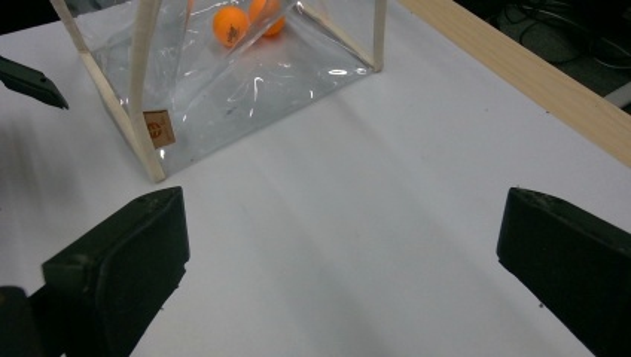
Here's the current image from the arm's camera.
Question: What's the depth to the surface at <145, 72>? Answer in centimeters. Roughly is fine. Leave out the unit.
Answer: 22

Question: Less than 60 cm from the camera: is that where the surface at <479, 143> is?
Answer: yes

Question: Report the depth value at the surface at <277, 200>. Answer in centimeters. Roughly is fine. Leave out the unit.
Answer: 26

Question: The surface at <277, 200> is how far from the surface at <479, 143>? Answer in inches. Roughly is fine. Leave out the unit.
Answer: 7

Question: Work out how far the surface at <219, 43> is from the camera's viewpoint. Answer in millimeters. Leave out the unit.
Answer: 365

